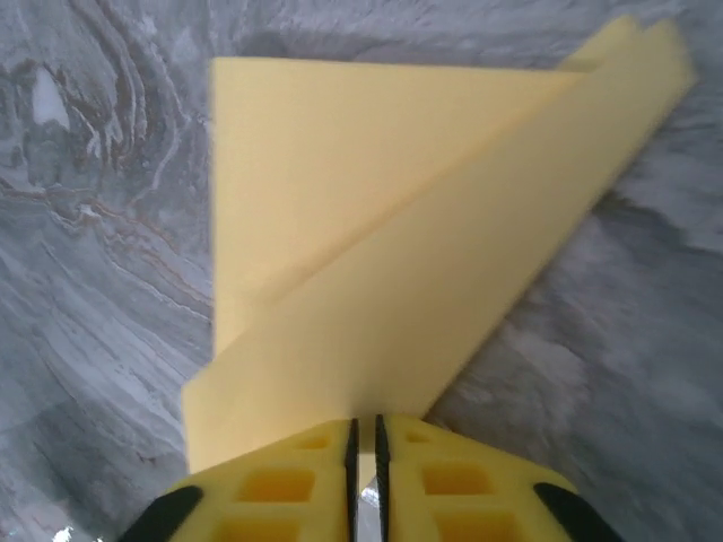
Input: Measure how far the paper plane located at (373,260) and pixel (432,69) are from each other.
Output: approx. 1.4 inches
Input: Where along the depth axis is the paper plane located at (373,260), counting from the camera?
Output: approx. 3.4 inches
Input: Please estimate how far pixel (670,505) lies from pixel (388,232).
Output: approx. 2.6 inches
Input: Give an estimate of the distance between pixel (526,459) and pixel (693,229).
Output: approx. 2.0 inches
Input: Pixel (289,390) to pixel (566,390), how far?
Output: approx. 2.4 inches
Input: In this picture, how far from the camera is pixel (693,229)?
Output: approx. 2.5 inches
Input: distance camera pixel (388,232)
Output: approx. 3.3 inches
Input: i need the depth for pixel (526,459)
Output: approx. 3.3 inches
